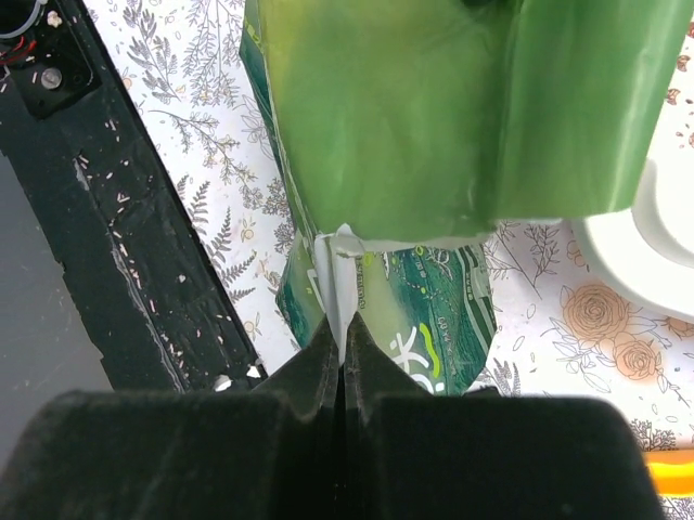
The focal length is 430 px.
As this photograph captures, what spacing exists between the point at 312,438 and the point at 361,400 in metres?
0.027

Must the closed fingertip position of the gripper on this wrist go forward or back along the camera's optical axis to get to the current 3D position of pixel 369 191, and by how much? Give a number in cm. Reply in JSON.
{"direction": "back", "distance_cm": 5.5}

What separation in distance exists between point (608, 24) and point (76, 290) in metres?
0.408

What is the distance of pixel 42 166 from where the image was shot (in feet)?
1.222

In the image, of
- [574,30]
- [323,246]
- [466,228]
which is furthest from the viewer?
[323,246]

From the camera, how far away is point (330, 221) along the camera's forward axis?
9.9 centimetres

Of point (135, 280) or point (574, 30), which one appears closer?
point (574, 30)

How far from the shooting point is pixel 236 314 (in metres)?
0.342

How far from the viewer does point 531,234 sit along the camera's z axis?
0.308 meters

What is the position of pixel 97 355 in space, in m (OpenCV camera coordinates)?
(-0.210, 0.077, 0.355)

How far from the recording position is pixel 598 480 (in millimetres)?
30

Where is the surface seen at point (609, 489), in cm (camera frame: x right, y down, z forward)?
(1.9, 1.6, 3.0)

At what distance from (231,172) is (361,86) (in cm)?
27.4

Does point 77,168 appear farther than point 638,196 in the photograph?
Yes

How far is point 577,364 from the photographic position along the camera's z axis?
11.74 inches

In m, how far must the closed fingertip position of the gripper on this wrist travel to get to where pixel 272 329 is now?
0.194

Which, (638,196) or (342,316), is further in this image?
(638,196)

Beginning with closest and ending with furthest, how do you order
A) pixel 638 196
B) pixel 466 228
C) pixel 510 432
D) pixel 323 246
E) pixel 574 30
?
pixel 510 432
pixel 574 30
pixel 466 228
pixel 323 246
pixel 638 196

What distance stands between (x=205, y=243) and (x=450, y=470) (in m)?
0.338

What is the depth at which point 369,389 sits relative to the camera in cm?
8.0

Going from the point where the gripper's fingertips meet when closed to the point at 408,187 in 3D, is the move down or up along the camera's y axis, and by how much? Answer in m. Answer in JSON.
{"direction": "up", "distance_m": 0.035}

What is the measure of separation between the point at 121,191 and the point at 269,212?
5.30 inches

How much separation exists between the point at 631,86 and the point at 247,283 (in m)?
0.308

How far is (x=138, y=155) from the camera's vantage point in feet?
1.188

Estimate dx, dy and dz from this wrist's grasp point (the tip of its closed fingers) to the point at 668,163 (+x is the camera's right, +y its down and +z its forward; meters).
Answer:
(0.147, -0.065, 0.041)

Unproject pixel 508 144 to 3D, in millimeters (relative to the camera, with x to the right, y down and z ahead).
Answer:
(25, -19, 67)

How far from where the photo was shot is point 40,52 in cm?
37.3
